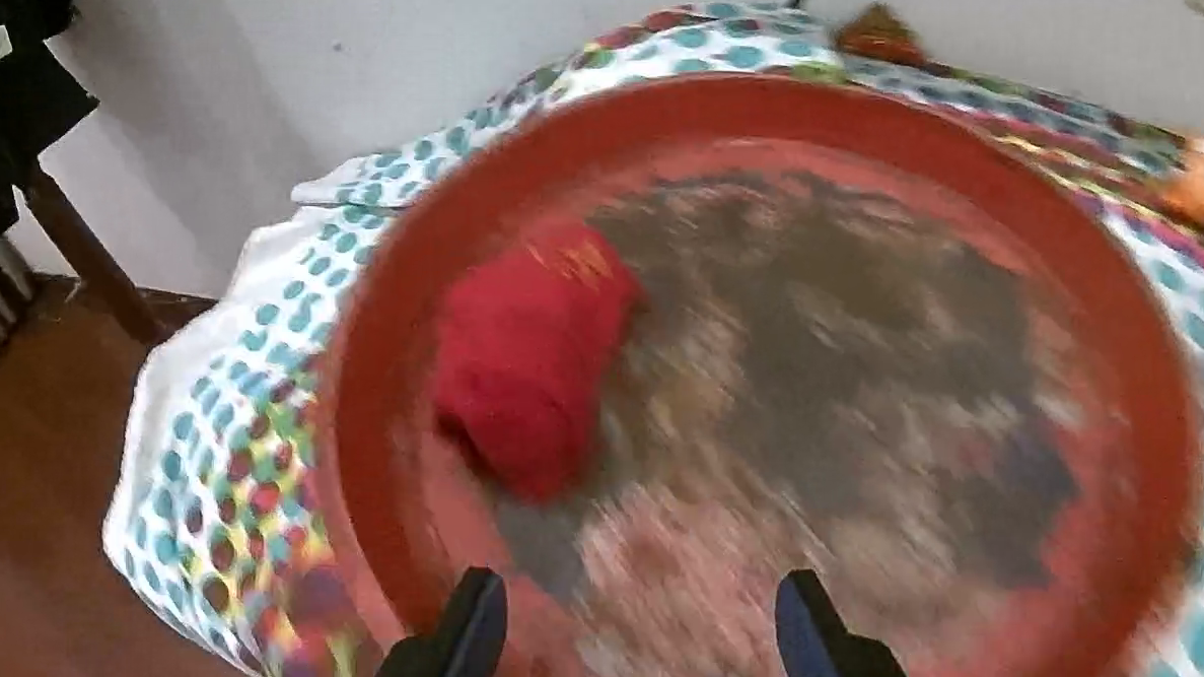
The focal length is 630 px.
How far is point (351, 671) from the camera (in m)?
0.17
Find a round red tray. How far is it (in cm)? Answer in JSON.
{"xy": [404, 517], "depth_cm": 19.6}
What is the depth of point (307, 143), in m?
0.63
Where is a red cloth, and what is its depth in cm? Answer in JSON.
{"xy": [534, 324], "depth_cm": 18.1}
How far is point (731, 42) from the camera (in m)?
0.33
